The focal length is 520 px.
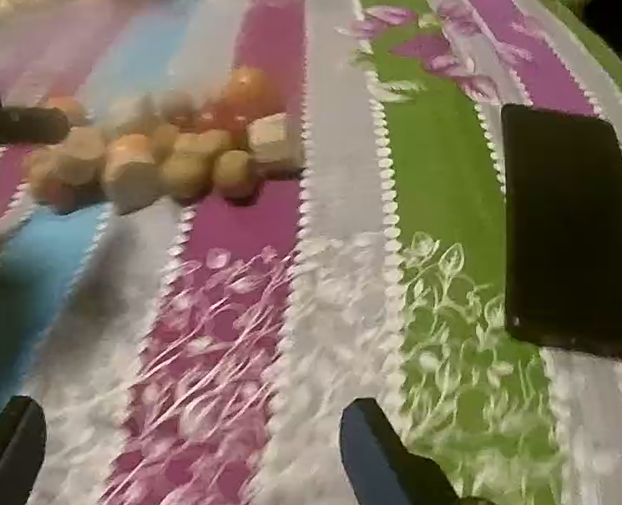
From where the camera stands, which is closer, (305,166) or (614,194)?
(614,194)

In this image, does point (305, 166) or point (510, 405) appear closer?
point (510, 405)

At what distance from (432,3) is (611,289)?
0.319 meters

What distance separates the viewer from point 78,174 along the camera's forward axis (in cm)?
28.1

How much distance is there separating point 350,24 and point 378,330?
300mm

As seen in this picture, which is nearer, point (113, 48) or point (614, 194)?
point (614, 194)

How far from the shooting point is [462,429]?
179 millimetres

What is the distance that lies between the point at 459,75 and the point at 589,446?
25.5 centimetres

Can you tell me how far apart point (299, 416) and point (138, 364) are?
7.8cm

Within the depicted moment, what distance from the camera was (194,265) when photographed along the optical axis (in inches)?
10.10

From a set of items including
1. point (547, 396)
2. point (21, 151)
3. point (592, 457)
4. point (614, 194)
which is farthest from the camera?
point (21, 151)

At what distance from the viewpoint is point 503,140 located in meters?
0.285

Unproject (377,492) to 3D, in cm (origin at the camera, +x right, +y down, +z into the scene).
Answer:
(1.5, 4.7, 9.4)

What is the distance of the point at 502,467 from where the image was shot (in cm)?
16.7

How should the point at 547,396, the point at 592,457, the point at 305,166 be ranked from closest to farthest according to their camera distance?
the point at 592,457 → the point at 547,396 → the point at 305,166

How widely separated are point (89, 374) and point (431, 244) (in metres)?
0.170

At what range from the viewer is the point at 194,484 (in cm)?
17.5

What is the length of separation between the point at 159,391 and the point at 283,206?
12.1 centimetres

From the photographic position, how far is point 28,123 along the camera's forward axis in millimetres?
200

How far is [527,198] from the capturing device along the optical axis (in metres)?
0.247

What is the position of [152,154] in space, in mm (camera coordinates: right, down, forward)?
(-94, -61, 296)

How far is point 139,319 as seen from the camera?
0.234 metres

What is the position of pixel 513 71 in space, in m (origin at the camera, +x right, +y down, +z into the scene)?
(0.150, -0.127, 0.332)
